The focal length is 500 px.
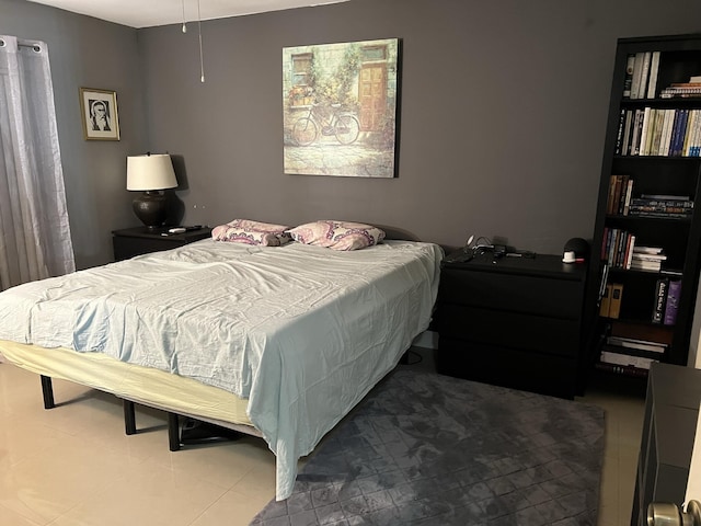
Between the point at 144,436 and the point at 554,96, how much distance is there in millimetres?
2947

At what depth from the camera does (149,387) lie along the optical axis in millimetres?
2156

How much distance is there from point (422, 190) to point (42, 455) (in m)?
2.63

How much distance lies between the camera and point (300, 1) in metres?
3.49

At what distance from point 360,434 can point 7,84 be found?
3172 mm

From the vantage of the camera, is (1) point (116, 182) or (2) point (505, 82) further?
(1) point (116, 182)

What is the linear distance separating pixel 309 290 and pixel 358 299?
0.24m

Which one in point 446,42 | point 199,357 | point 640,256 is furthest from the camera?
point 446,42

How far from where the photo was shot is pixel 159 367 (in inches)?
81.5

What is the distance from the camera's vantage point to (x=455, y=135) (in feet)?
11.0

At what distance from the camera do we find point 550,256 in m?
3.11

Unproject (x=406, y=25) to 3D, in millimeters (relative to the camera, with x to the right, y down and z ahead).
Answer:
(372, -1563, 3328)

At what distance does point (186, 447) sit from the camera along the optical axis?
92.4 inches

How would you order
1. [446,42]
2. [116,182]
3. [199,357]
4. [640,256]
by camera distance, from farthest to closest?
[116,182]
[446,42]
[640,256]
[199,357]

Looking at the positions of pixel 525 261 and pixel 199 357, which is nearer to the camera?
pixel 199 357

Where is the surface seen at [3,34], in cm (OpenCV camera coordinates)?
(-229, -151, 333)

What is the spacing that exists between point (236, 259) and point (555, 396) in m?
2.04

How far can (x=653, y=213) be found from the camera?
263 centimetres

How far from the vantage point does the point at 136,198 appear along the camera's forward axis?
420 cm

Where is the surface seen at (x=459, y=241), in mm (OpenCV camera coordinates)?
(744, -146, 3445)

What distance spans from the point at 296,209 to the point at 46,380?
2.04 metres

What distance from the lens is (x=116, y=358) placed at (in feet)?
7.19

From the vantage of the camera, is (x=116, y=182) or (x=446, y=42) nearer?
(x=446, y=42)
